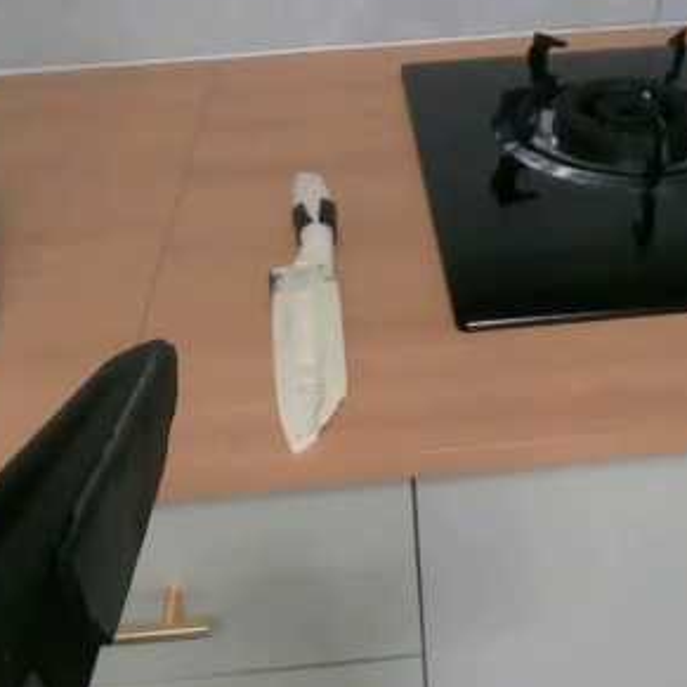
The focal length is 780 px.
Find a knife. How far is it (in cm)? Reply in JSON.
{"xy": [303, 282], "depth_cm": 48.5}
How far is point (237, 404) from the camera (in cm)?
43.2
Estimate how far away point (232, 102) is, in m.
0.694
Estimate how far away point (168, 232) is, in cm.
55.0
